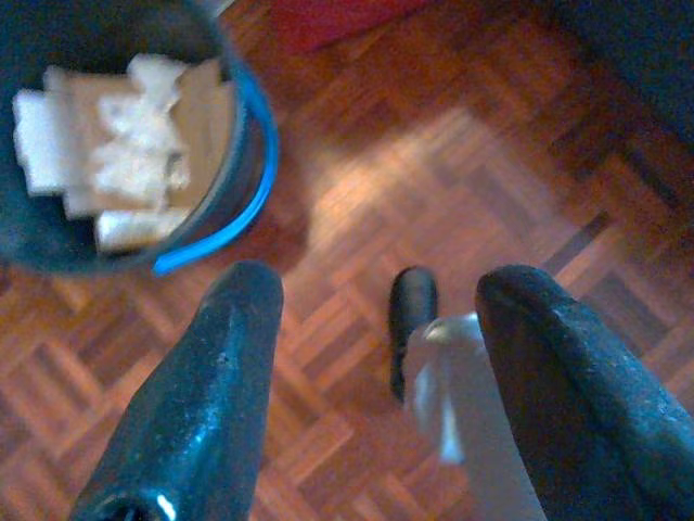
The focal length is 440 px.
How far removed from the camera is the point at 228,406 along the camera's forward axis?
6.0 cm

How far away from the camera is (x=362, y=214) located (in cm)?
64.7

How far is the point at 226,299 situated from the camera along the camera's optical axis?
0.252ft

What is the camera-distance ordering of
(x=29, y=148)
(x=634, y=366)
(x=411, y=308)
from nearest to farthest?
(x=634, y=366) < (x=29, y=148) < (x=411, y=308)

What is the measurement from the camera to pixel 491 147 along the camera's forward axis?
64.3cm

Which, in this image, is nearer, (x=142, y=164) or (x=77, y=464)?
(x=142, y=164)

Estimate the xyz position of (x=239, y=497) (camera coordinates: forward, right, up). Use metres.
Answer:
(0.064, -0.016, -0.036)

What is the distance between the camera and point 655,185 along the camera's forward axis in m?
0.633

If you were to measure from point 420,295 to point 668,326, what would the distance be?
0.367 meters

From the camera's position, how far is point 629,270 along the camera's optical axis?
630mm

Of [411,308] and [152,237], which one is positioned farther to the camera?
[411,308]

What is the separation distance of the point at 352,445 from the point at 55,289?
1.648 ft

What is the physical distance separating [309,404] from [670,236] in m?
0.581

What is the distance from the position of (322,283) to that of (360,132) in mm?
231

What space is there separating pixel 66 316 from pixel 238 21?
519mm

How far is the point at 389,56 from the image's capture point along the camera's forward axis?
65.6cm

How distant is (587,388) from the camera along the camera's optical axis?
0.201 ft

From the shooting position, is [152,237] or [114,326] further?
[114,326]

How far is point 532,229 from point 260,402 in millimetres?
634

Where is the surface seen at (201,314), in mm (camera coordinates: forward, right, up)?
(74, -25, -10)

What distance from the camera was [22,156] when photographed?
47.7 centimetres

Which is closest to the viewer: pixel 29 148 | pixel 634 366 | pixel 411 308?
pixel 634 366

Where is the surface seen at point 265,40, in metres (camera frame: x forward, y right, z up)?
(0.663, -0.127, 0.327)
